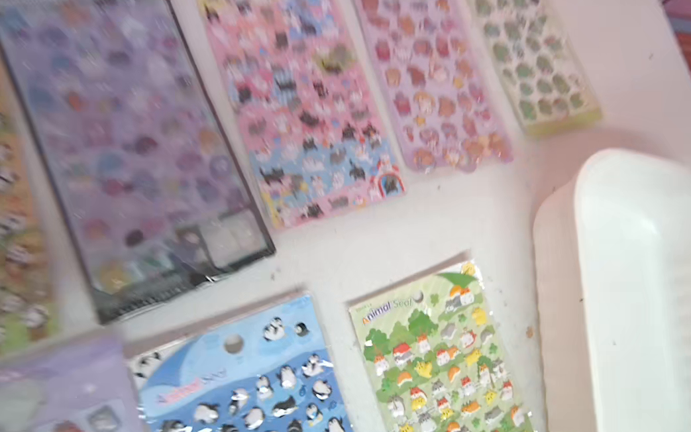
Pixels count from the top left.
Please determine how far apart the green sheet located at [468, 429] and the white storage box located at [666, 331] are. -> They're about 20.5 cm apart.
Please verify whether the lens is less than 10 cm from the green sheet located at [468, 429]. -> No
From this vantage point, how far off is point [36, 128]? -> The camera is 26.8 cm from point [36, 128].
